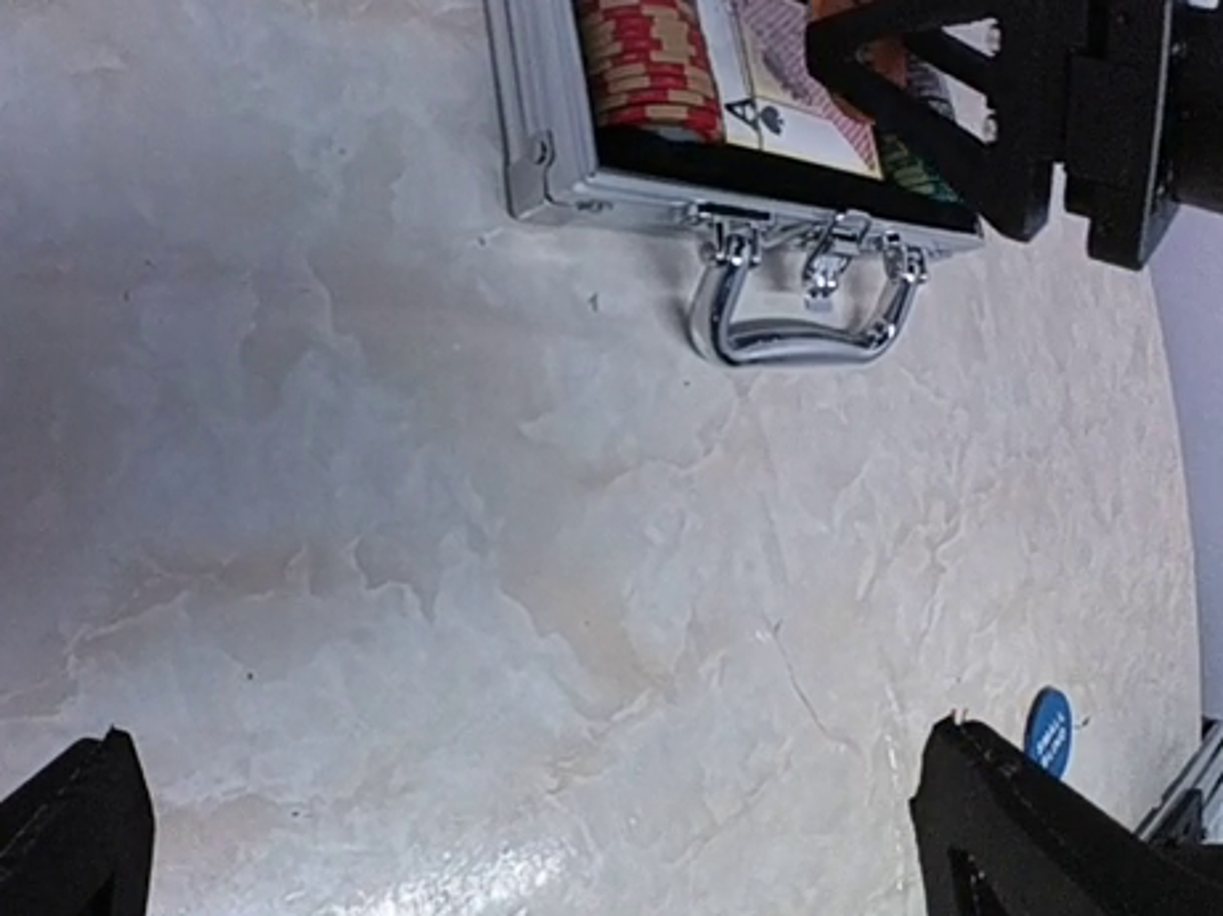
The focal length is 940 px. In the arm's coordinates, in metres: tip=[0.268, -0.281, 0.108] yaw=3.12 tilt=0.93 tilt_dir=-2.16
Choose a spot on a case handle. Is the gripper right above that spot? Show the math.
Case handle: pixel (805, 290)
Spot straight below the gripper: (233, 703)
Error right in the image ~ 0.168 m
Error up in the image ~ 0.112 m
Image right, in the arm's axes = (cos(yaw), sin(yaw)) = (cos(3.12), sin(3.12)) = (-1.000, 0.022)
Image up, in the arm's axes = (-sin(yaw), cos(yaw)) = (-0.022, -1.000)
Move = error right * image right + error up * image up = 0.168 * (-1.000, 0.022) + 0.112 * (-0.022, -1.000) = (-0.170, -0.108) m
Target = tip + move = (0.268, -0.281) + (-0.170, -0.108) = (0.098, -0.389) m
Distance to move = sqrt((-0.170)**2 + (-0.108)**2) = 0.201 m
Lined up (within 0.02 m)? 0.201 >= 0.02, so no
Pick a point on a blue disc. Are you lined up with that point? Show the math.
Blue disc: pixel (1043, 731)
Spot straight below the gripper: (233, 703)
Error right in the image ~ 0.358 m
Error up in the image ~ -0.057 m
Image right, in the arm's axes = (cos(yaw), sin(yaw)) = (cos(3.12), sin(3.12)) = (-1.000, 0.022)
Image up, in the arm's axes = (-sin(yaw), cos(yaw)) = (-0.022, -1.000)
Move = error right * image right + error up * image up = 0.358 * (-1.000, 0.022) + (-0.057) * (-0.022, -1.000) = (-0.357, 0.065) m
Target = tip + move = (0.268, -0.281) + (-0.357, 0.065) = (-0.089, -0.216) m
Distance to move = sqrt((-0.357)**2 + 0.065**2) = 0.363 m
Lined up (within 0.02 m)? 0.363 >= 0.02, so no
